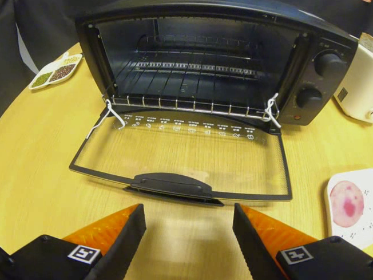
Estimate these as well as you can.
Depth to the lowered door located at <180, 152>, please. Roughly is fine. Use a full sentence. -> The lowered door located at <180, 152> lies at roughly 10 inches from the camera.
How much distance separates the camera from the surface at <311, 85>? Roughly is fine. Use a full sentence. -> The image puts the surface at <311, 85> at a depth of 7 inches.
Can you tell how far the surface at <253, 237> is from the camera? Roughly is fine. Use a full sentence. -> Measured from the camera, the surface at <253, 237> is 4 inches away.
